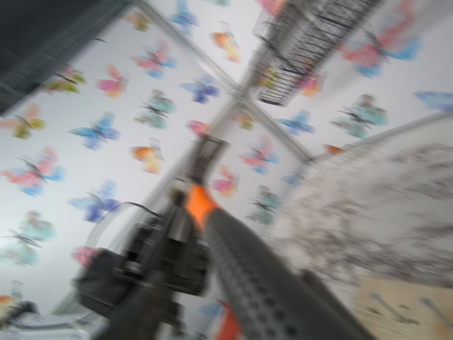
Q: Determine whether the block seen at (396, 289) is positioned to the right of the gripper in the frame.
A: Yes.
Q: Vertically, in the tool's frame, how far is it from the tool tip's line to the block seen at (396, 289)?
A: 14.4 centimetres down.
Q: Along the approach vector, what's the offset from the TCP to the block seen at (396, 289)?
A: About 9.4 centimetres.
